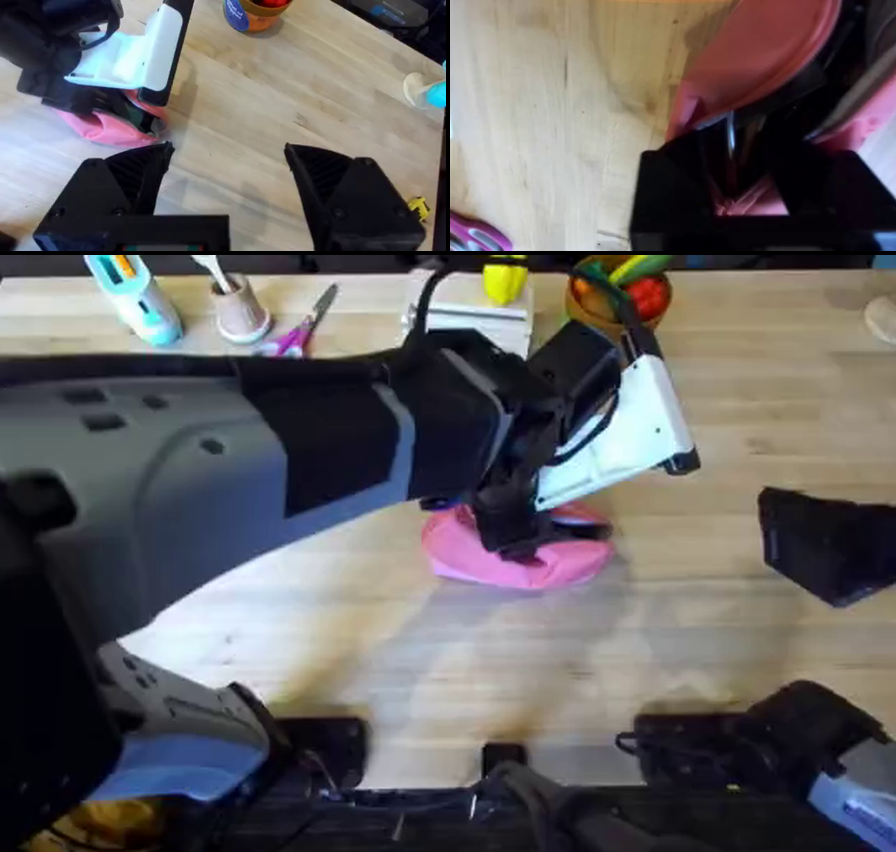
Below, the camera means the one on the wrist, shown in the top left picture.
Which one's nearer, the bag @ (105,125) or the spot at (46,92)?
spot at (46,92)
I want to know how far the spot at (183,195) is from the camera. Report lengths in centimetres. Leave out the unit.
44.2
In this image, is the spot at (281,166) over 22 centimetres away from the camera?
yes
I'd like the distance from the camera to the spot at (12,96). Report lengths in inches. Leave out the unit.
16.2
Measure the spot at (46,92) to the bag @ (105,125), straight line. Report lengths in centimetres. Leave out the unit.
9.3
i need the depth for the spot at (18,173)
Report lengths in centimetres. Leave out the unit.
38.6
